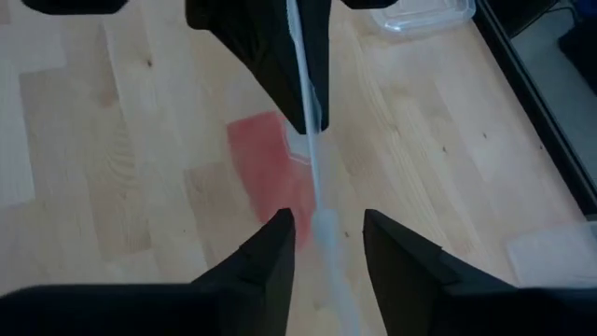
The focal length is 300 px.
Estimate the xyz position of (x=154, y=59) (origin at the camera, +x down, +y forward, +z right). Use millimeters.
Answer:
(-125, 343, -167)

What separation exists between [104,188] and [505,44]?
1.842 feet

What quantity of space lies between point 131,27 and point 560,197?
1.915 feet

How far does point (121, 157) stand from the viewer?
0.997ft

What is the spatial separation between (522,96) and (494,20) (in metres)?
0.13

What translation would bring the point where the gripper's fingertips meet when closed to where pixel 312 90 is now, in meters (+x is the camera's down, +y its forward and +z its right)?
(-0.050, 0.011, -0.006)

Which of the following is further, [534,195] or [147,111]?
[534,195]

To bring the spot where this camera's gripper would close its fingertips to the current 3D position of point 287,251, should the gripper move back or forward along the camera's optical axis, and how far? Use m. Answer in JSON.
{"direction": "back", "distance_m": 0.029}

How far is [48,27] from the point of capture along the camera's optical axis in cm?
32.8

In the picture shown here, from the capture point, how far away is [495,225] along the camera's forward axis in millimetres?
370

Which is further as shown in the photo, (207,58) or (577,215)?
(577,215)

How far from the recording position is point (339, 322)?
0.983 feet

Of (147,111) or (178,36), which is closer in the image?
(147,111)

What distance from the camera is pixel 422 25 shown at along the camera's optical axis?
1.454ft

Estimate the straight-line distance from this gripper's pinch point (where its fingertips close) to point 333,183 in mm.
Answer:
235

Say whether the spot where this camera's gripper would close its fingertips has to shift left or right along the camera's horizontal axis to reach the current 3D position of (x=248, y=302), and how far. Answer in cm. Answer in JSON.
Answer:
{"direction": "left", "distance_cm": 1.8}

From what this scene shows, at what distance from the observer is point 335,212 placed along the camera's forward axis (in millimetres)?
333

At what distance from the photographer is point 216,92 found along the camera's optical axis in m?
0.35

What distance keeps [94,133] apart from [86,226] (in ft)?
0.31

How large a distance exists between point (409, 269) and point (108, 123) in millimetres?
337

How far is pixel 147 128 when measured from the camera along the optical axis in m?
0.32

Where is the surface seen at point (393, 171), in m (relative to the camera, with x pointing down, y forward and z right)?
(0.002, 0.363, 0.110)

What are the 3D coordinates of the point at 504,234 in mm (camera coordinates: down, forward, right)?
(80, 368, 249)

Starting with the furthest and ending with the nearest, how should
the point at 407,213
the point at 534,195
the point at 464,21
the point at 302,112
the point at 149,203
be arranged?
1. the point at 464,21
2. the point at 534,195
3. the point at 407,213
4. the point at 149,203
5. the point at 302,112

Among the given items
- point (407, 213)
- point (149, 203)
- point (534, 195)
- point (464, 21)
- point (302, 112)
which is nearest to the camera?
point (302, 112)

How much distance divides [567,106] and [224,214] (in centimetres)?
209.3

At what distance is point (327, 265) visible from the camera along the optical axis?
0.31 meters
